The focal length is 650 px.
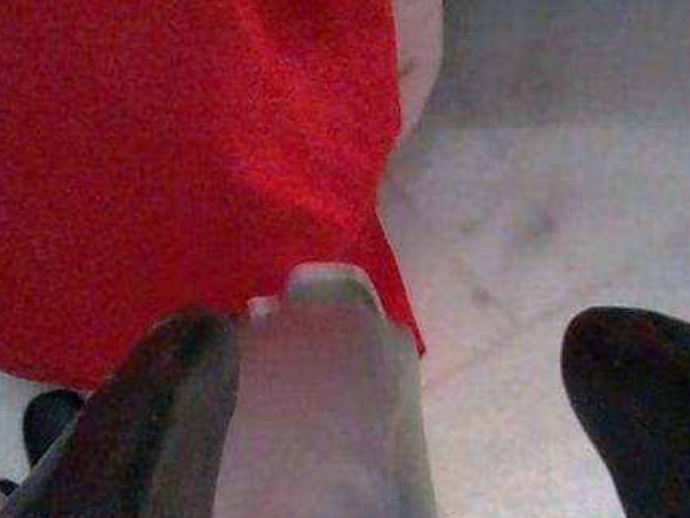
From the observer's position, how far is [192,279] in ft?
1.09

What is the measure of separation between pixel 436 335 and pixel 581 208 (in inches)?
6.24

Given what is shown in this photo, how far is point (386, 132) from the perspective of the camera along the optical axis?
329 mm

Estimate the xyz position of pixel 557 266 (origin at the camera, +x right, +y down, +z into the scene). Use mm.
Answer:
(174, 6, 536)

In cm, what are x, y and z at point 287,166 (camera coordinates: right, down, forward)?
(-2.6, -4.1, 28.7)

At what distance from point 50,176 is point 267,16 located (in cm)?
12.1

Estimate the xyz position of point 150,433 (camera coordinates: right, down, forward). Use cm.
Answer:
(-2.0, 1.8, 6.4)

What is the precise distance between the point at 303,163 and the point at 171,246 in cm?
7.8

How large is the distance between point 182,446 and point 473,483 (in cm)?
49.2

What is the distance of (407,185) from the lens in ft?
1.83

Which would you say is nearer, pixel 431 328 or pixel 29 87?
pixel 29 87

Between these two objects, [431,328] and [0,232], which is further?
[431,328]

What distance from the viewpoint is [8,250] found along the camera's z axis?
0.34 m

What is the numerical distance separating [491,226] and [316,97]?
30.3 cm

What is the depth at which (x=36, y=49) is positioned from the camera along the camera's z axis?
22.1 cm

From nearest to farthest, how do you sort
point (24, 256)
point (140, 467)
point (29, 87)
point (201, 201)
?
point (140, 467)
point (29, 87)
point (201, 201)
point (24, 256)

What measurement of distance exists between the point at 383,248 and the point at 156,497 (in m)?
0.45

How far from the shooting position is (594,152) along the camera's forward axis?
54.4 cm

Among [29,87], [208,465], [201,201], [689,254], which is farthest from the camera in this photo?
[689,254]

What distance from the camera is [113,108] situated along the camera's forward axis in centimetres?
24.0

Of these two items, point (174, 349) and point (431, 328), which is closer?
point (174, 349)

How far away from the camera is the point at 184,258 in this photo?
32.0cm

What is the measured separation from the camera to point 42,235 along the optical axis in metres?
0.32
